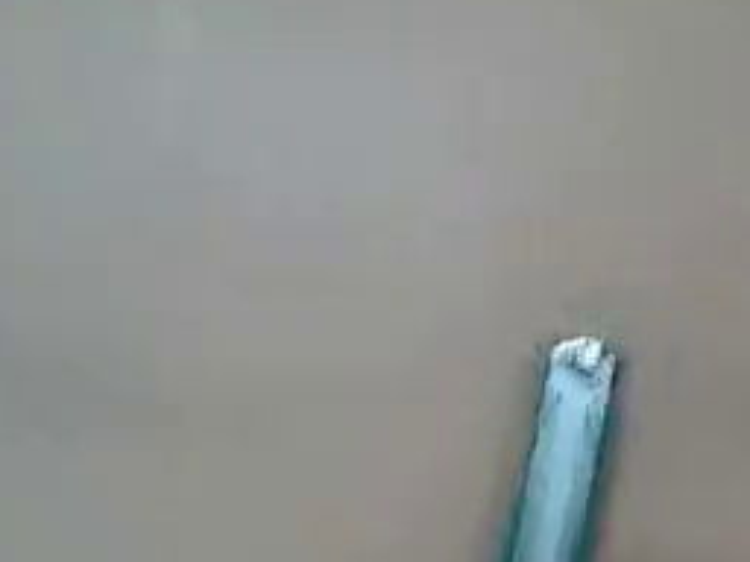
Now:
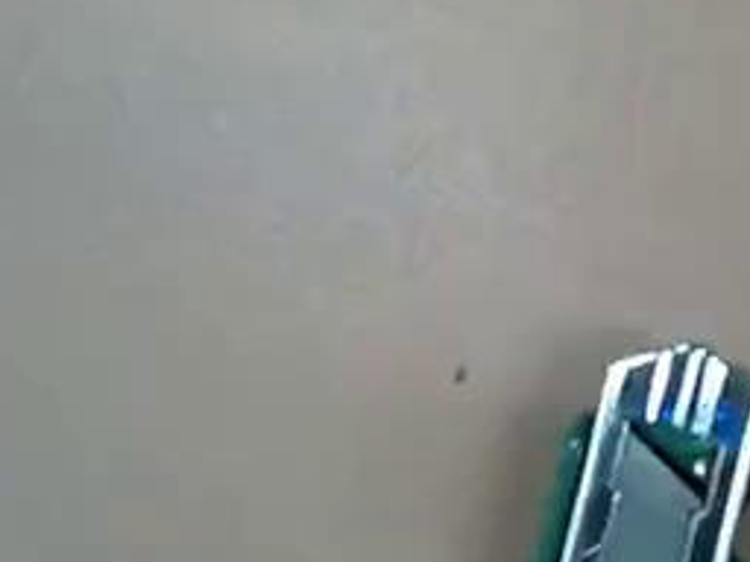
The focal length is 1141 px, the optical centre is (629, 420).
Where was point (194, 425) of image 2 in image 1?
[367, 381]
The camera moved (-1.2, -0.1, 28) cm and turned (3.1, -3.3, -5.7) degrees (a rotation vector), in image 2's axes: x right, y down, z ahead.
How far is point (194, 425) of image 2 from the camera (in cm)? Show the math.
In image 1: (367, 381)
Lens distortion: small
Corrected for the turn = (367, 381) rotated by (-3.1, 3.3, 5.7) degrees = (438, 420)
Shift in x = 438 − 194 = 244 px
Pixels from centre = 438 − 629 = -191 px
Depth = (focal length × move right − pixels from centre × move ahead) / shift = (1141 × (-1.2) − (-191) × 28) / 244 = (-1369.2 − (-5348)) / 244 = 3978.8 / 244 = 16.3 cm
